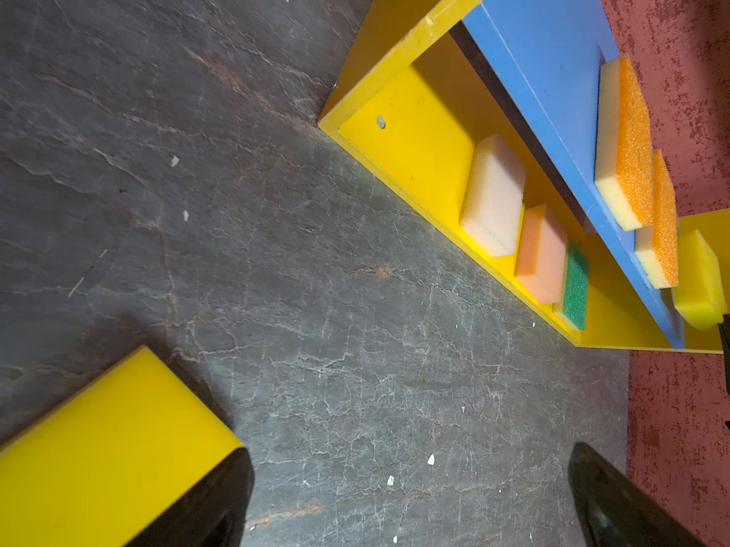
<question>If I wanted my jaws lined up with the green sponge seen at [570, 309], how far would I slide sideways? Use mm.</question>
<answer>Right 239 mm.</answer>
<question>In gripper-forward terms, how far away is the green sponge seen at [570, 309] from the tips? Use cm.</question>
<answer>Approximately 33.7 cm.</answer>
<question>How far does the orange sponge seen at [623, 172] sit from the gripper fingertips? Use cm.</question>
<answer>Approximately 23.7 cm.</answer>
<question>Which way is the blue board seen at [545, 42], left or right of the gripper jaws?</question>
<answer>Right.</answer>
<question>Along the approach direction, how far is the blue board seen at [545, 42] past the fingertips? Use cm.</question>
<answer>Approximately 17.2 cm.</answer>
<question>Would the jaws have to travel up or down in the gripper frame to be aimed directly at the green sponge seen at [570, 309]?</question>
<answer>Down.</answer>
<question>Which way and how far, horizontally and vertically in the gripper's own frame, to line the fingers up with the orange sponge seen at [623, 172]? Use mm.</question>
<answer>Right 154 mm, up 51 mm.</answer>
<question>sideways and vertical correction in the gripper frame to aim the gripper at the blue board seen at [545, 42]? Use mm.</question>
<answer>Right 84 mm, up 122 mm.</answer>
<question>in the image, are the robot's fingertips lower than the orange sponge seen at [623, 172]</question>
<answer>Yes.</answer>
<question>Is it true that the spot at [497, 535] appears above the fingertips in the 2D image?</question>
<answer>No.</answer>
